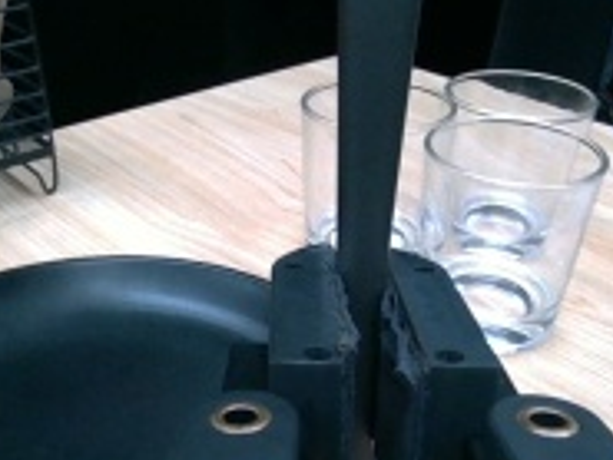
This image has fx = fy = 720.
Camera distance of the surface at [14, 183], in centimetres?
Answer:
45.6 centimetres.
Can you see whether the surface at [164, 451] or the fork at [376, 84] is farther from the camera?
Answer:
The surface at [164, 451].
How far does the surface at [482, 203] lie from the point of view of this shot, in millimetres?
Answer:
280 millimetres.
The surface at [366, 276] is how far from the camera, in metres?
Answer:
0.102 metres.
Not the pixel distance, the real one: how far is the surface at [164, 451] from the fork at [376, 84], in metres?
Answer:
0.184 metres.
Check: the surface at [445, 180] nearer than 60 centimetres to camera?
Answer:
Yes.
